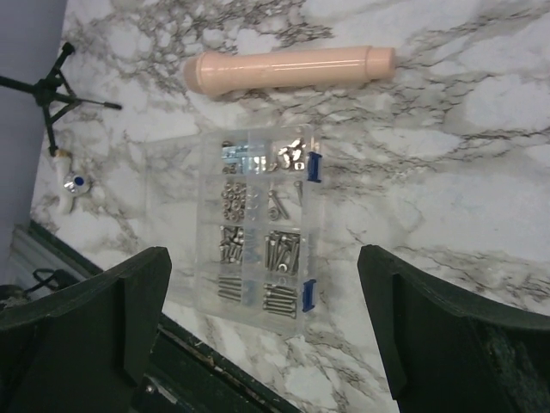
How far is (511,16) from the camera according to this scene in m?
0.262

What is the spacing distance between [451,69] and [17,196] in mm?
784

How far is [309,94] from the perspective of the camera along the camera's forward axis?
35.1 cm

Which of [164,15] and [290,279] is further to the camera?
[164,15]

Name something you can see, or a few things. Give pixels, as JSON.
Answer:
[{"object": "clear plastic organizer box", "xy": [258, 232]}]

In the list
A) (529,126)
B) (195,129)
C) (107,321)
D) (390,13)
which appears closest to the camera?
(107,321)

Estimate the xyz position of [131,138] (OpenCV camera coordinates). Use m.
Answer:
(-0.216, -0.104, 0.500)

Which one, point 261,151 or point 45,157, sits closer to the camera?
point 261,151

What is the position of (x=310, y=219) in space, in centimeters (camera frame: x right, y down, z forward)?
(3.3, 1.2, 34.0)

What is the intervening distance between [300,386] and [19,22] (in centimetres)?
74.8

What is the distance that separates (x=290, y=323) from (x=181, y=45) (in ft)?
1.249

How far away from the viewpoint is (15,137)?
0.637 meters

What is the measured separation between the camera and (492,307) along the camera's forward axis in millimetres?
76

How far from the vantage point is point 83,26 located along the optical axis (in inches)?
22.67

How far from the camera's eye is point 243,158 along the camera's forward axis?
38.5 cm

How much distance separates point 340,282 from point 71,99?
50.7 centimetres

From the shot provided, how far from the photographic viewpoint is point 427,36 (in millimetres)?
293

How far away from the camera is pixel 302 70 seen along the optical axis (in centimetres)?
32.7
